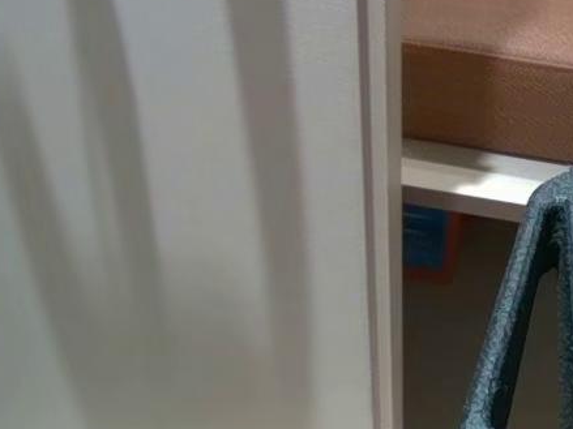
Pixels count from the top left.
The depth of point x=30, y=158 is 59.8 centimetres.
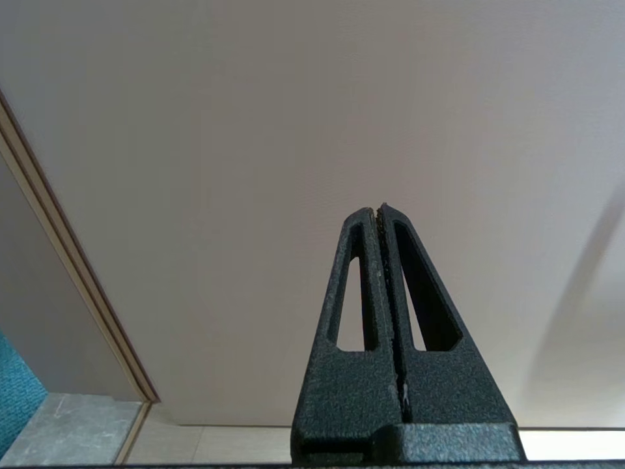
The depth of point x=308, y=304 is 66.2 centimetres.
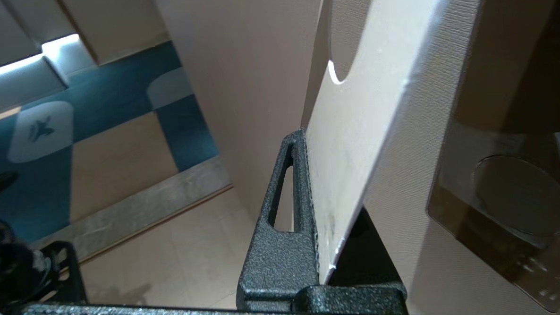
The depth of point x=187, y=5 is 50.5 centimetres.
